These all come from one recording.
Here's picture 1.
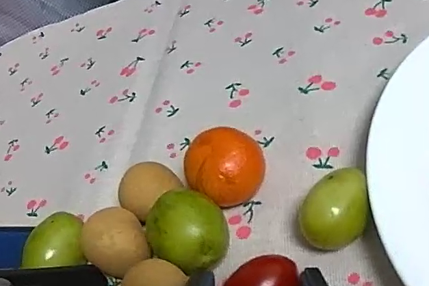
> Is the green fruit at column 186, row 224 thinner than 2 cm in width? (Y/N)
N
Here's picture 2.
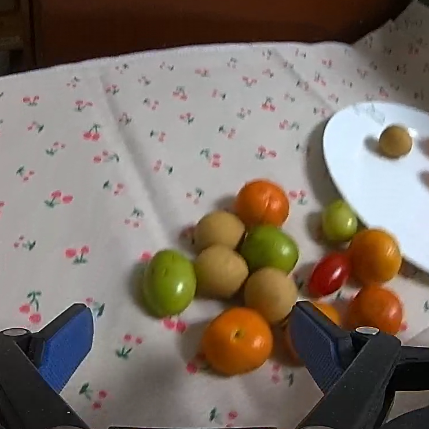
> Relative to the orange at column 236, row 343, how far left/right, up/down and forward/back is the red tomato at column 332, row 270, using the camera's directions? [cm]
6.0 cm right, 2.6 cm up, 4.6 cm forward
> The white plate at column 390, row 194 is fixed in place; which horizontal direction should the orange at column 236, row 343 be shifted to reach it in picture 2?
right
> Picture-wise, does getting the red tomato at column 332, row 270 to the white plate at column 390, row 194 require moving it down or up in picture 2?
up
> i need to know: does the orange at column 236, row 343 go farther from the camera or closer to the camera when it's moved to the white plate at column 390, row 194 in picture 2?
farther
